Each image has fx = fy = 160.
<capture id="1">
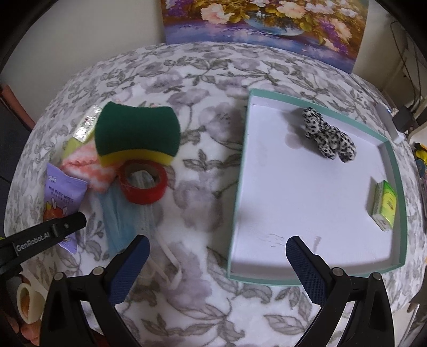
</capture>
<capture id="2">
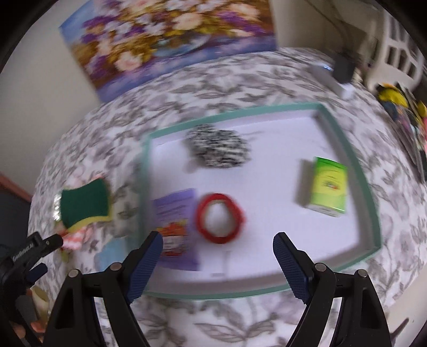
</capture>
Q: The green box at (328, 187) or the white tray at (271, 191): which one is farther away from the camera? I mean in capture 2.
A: The white tray sits farther back.
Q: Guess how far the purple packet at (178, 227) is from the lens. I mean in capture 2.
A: Close to 0.175 metres.
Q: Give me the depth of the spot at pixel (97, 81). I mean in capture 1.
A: I'd say 0.293 metres.
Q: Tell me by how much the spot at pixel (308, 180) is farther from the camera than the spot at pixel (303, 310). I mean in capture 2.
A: The spot at pixel (308, 180) is farther by 0.058 metres.
